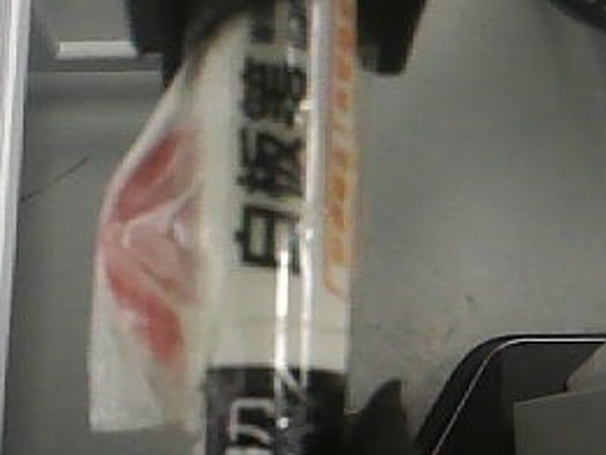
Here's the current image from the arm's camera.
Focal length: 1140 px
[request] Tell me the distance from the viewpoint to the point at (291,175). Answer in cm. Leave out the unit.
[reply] 11.3
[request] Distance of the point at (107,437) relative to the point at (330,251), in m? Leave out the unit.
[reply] 1.051
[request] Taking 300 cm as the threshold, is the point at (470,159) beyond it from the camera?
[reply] no
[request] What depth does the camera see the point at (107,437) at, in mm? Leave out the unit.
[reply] 1124
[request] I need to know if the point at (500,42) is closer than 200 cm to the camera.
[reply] yes
